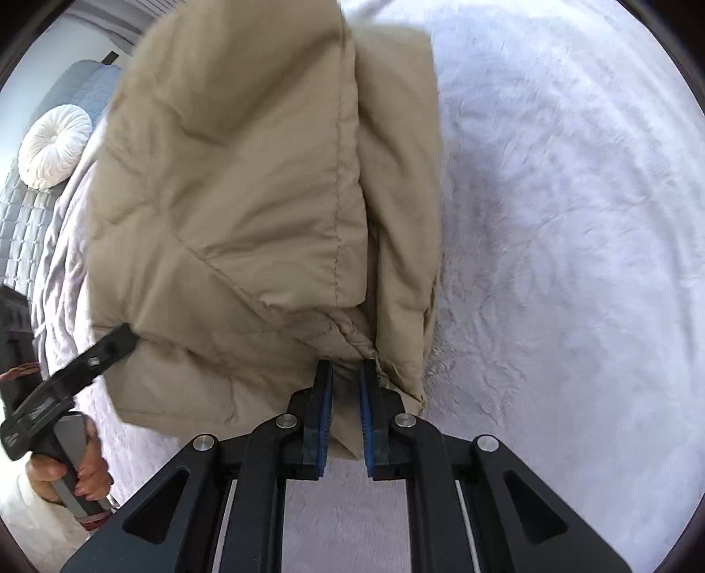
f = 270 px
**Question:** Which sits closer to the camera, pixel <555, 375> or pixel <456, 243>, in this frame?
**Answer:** Pixel <555, 375> is closest.

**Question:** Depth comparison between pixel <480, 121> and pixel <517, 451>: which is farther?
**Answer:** My answer is pixel <480, 121>.

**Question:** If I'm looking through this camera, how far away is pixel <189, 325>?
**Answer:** I'd say 5.1 inches.

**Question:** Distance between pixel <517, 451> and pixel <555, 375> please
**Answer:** Around 1.6 inches.

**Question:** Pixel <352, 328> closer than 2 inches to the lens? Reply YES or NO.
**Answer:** NO.

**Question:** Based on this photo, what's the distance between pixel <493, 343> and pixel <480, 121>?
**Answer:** Best guess: 5.3 inches.

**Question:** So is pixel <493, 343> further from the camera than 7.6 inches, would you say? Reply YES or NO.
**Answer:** NO.

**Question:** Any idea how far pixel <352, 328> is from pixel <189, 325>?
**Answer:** Close to 3.5 inches.

